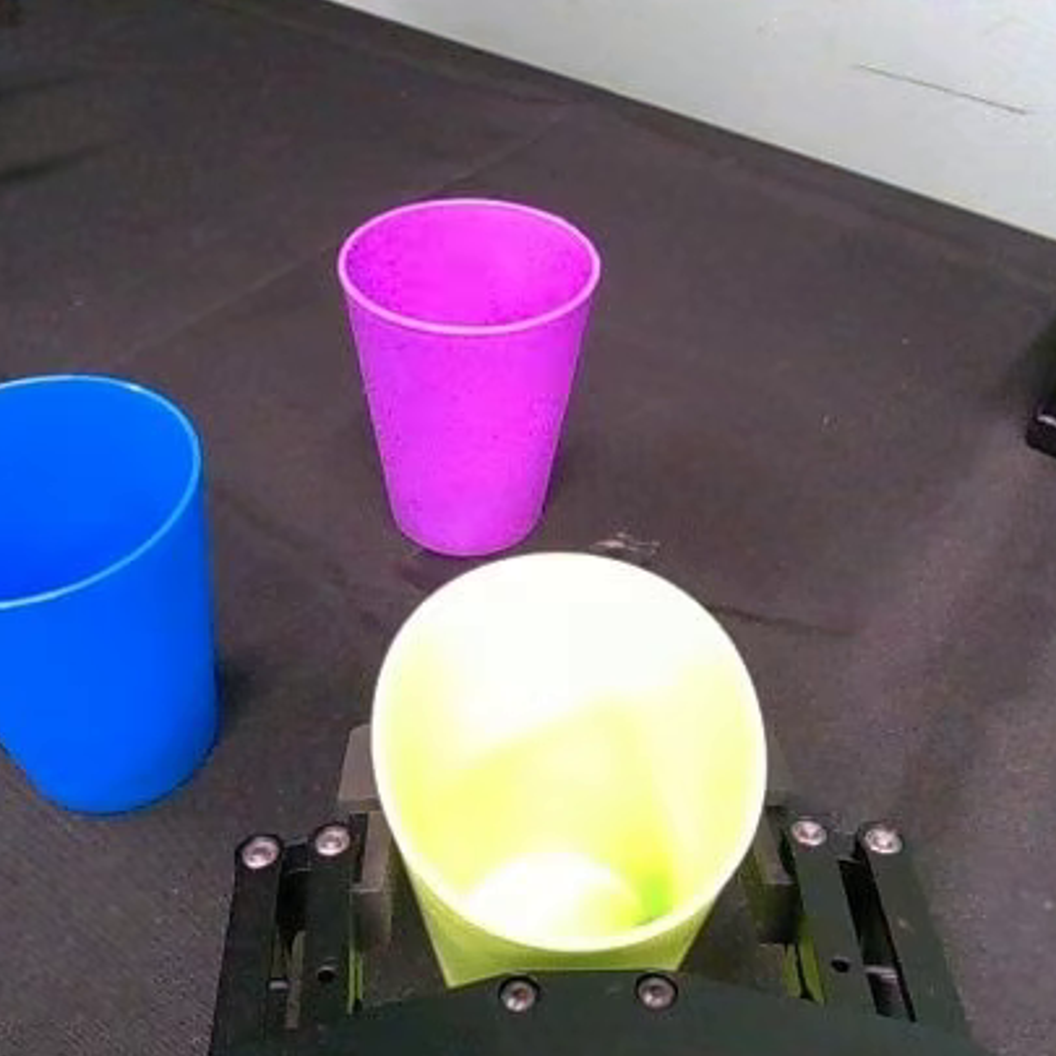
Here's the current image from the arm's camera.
How far is it from the lime yellow-green cup seen at (567, 765) over to the purple cup seen at (462, 371)?
3.6 inches
What's the actual width across the purple cup seen at (462, 371)?
2.1 inches
I need the length of the purple cup seen at (462, 371).
3.7 inches
